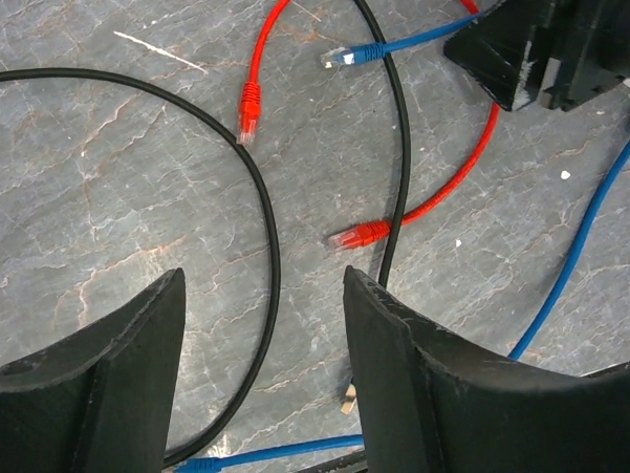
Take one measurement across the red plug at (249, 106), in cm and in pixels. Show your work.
Physical size ≈ 4.2 cm
Endpoints: (248, 144), (250, 82)
Size in the image = sqrt((250 - 248)^2 + (144 - 82)^2) = 62 px
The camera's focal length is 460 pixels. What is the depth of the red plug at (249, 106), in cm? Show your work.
Distance = focal length * physical size / size in the image = 460 * 4.2 / 62 = 31.2 cm
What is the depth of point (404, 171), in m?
0.32
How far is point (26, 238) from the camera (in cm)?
30.8
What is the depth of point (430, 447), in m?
0.07
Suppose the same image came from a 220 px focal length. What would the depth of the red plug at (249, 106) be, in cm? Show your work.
Distance = focal length * physical size / size in the image = 220 * 4.2 / 62 = 14.9 cm
